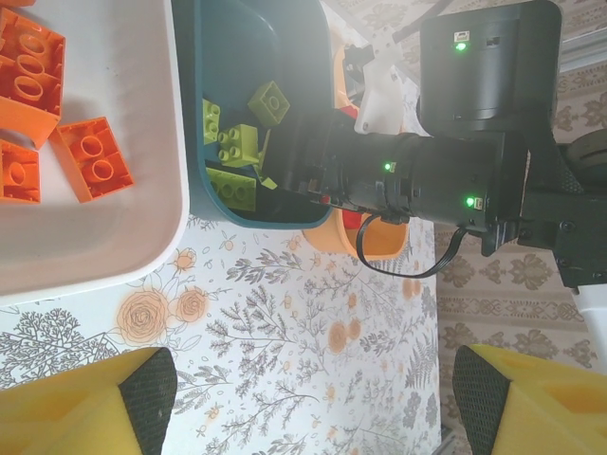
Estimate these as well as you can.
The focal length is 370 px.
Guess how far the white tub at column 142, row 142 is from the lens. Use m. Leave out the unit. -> 0.259
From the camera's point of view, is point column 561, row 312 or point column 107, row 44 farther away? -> point column 561, row 312
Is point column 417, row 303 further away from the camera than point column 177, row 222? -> yes
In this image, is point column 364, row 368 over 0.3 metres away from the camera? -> yes
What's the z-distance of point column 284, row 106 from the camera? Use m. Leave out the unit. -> 0.385
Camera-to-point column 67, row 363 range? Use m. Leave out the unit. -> 0.237
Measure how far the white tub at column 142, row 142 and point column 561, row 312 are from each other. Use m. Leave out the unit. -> 0.722
